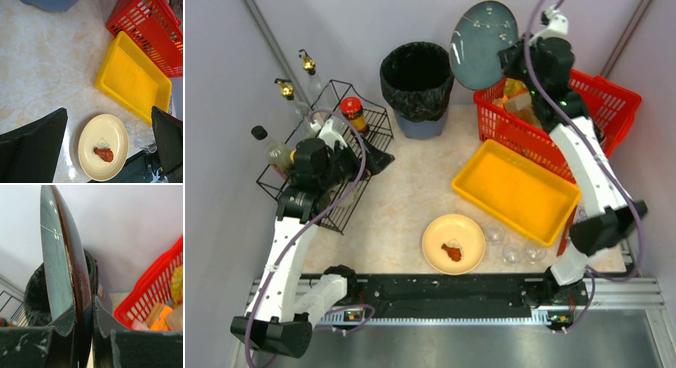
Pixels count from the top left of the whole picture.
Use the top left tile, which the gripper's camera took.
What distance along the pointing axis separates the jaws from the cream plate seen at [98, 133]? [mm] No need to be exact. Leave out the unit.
124

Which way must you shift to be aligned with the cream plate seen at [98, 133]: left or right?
left

